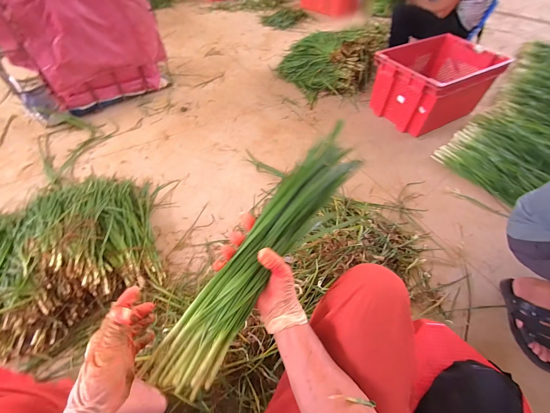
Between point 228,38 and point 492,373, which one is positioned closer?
point 492,373

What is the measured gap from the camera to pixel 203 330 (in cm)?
37.9

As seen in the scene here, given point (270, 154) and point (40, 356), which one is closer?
point (40, 356)

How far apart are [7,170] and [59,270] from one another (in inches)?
31.40

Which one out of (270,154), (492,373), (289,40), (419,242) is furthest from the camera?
(289,40)

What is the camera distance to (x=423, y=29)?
171.9cm

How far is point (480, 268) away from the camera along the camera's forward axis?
95.9 cm

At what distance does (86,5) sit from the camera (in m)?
1.160

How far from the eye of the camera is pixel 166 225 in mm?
1011

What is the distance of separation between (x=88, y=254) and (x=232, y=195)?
542mm

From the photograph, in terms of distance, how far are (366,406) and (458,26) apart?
2.226 meters

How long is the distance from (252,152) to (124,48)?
2.902 feet

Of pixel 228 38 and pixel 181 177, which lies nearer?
pixel 181 177

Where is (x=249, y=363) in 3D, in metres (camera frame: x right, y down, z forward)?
(-0.069, 0.422, 0.704)

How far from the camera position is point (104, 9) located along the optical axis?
3.983ft

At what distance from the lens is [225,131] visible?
1404mm

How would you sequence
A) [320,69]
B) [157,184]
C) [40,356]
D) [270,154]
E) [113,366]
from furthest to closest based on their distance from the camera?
[320,69] > [270,154] > [157,184] > [40,356] > [113,366]

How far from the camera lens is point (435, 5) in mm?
1609

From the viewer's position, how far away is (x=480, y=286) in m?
0.901

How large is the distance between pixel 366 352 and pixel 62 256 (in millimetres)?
846

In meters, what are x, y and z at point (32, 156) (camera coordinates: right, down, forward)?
(-1.139, -0.233, 1.230)

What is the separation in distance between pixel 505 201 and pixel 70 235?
1.694m

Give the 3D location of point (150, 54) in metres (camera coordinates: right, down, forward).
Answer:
(-0.700, -0.851, 1.466)
